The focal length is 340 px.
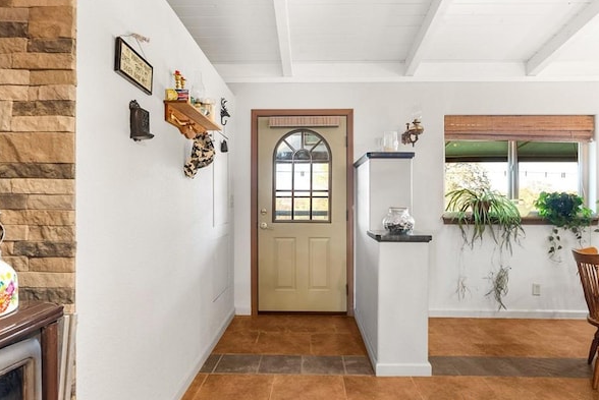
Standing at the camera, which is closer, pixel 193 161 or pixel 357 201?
pixel 193 161

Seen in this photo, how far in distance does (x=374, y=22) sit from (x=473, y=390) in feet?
8.78

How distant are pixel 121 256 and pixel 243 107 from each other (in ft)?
7.88

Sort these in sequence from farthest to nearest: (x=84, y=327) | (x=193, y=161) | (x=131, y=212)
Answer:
(x=193, y=161) → (x=131, y=212) → (x=84, y=327)

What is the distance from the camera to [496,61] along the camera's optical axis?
11.0 feet

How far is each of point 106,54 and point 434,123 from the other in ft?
9.81

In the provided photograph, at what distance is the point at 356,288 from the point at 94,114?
109 inches

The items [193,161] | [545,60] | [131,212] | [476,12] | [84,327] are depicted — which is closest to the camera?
[84,327]

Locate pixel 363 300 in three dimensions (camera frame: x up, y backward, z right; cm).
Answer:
(-88, -292, 55)

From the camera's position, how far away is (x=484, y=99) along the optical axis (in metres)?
3.40

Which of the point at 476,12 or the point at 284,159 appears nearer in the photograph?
the point at 476,12

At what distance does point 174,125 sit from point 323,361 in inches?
74.7

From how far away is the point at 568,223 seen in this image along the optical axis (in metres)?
3.22

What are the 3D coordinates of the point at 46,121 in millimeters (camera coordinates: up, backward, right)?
(256, -1099, -826)

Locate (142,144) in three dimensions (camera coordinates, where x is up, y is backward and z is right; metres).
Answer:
(0.26, -1.55, -0.73)

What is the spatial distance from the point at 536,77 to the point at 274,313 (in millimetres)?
3546

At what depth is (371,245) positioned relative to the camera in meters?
2.56

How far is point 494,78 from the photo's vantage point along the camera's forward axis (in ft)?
11.1

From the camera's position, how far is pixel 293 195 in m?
3.46

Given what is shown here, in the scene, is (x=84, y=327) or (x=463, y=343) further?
(x=463, y=343)

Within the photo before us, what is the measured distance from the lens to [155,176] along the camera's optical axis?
5.53ft

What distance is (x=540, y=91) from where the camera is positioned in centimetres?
337

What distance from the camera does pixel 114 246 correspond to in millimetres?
1328
